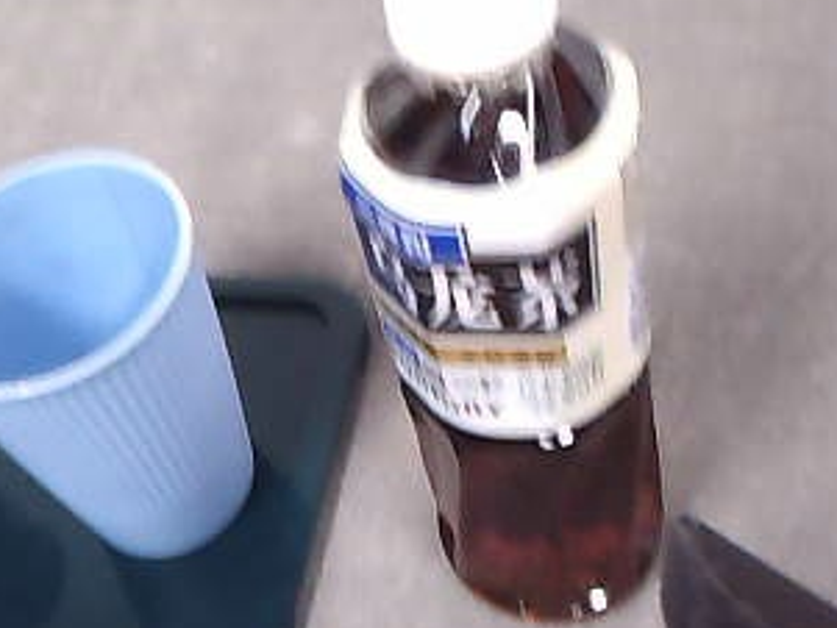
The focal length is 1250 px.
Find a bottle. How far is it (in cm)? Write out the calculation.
Pixel: (490, 143)
Opposite edges: (366, 261), (638, 244)
Size in the image = √((638 − 366)² + (261 − 244)²) = 273 px
Actual size ≈ 5.4 cm
Depth = focal length × actual size ÷ size in the image = 1250 × 5.4 ÷ 273 = 24.7 cm
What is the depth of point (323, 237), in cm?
46.2
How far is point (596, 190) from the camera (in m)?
0.231
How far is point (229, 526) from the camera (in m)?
0.387
